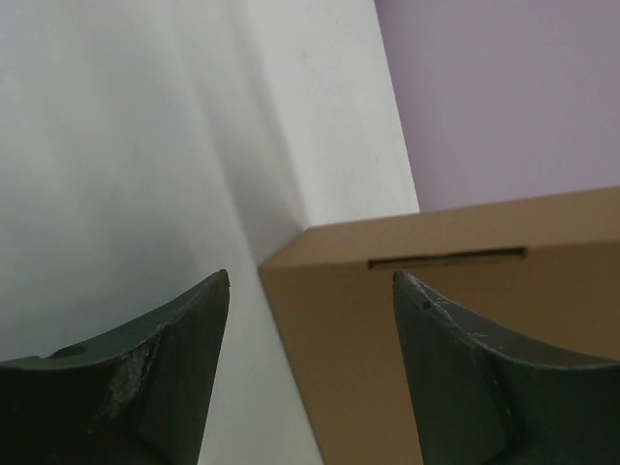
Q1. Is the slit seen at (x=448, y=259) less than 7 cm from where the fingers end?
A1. yep

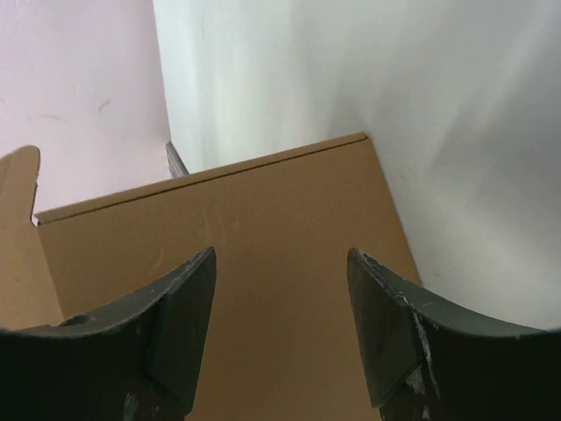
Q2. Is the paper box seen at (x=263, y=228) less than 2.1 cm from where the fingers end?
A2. nope

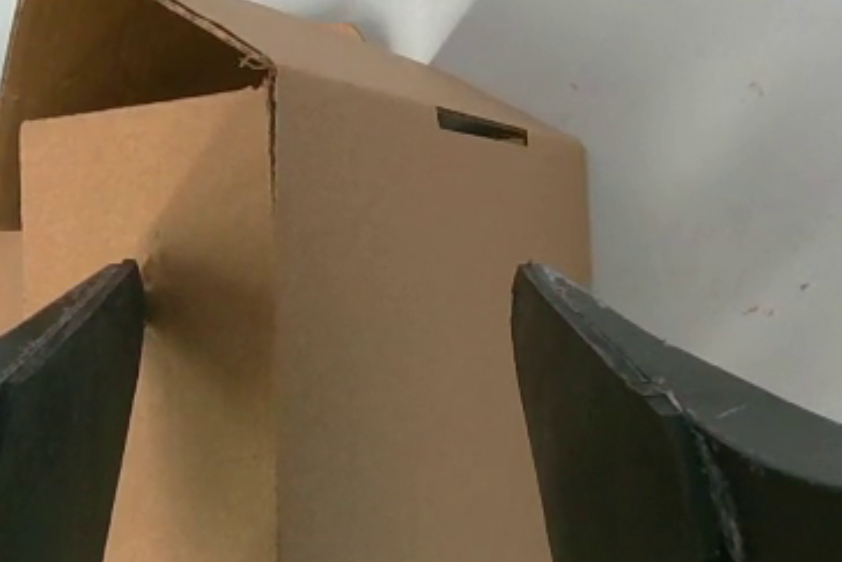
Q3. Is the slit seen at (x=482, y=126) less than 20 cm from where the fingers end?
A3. yep

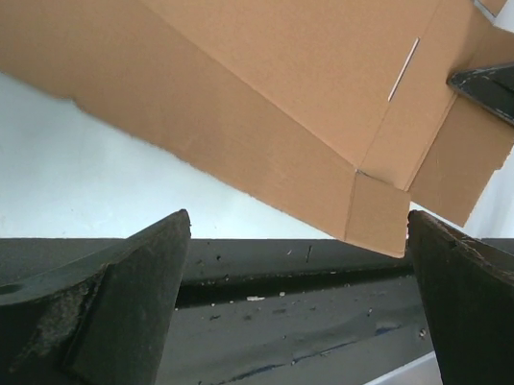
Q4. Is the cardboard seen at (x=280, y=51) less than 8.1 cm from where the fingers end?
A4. nope

